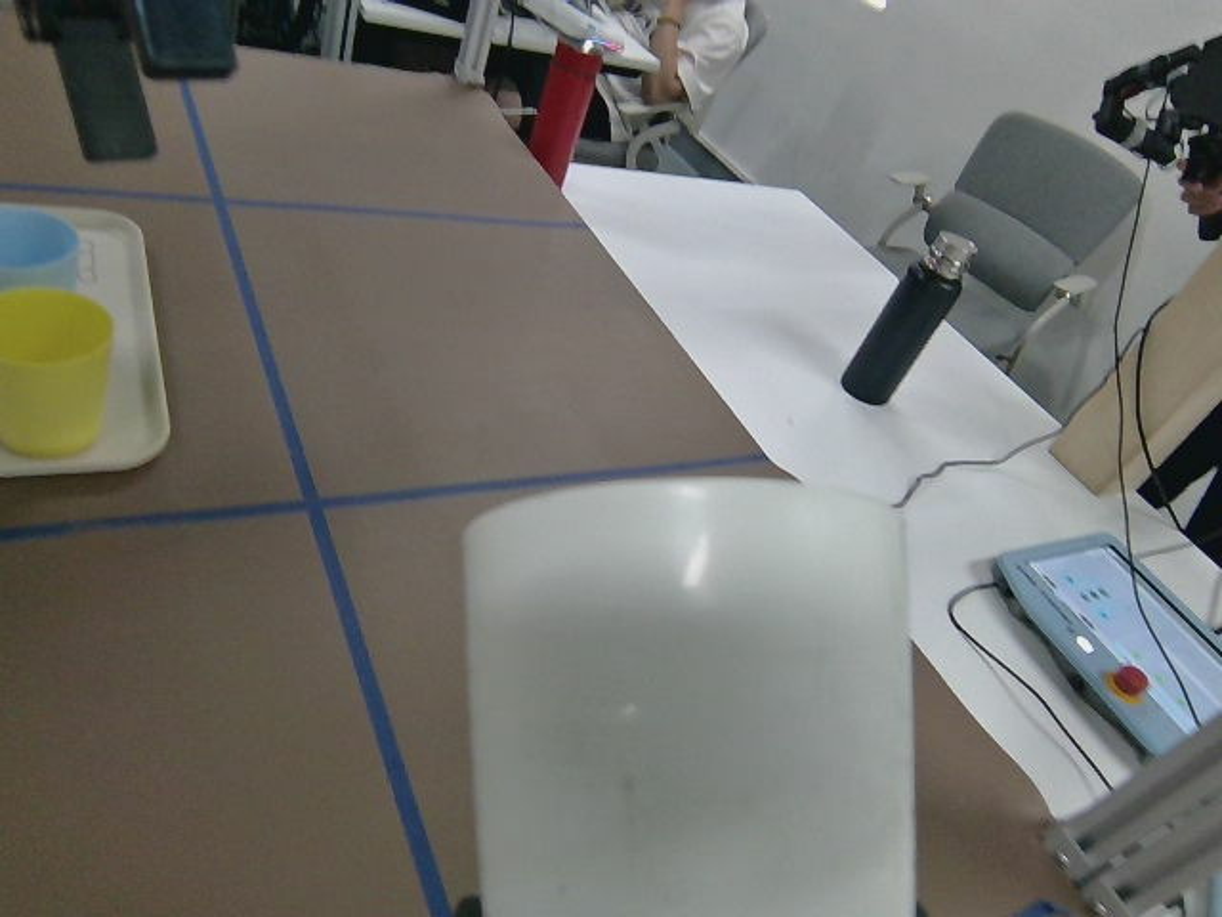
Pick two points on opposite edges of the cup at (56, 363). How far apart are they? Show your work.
True span ≈ 10.0 cm
Endpoints: (56, 289), (56, 455)
Apparent span = 455 − 289 = 166 px
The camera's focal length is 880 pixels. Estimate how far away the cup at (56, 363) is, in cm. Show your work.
Depth = focal length × true span ÷ apparent span = 880 × 10.0 ÷ 166 = 53.0 cm
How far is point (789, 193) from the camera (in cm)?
164.3
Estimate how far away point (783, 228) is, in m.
1.501
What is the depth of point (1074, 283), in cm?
221.5
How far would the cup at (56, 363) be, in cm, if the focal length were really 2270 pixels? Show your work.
Depth = focal length × true span ÷ apparent span = 2270 × 10.0 ÷ 166 = 136.7 cm
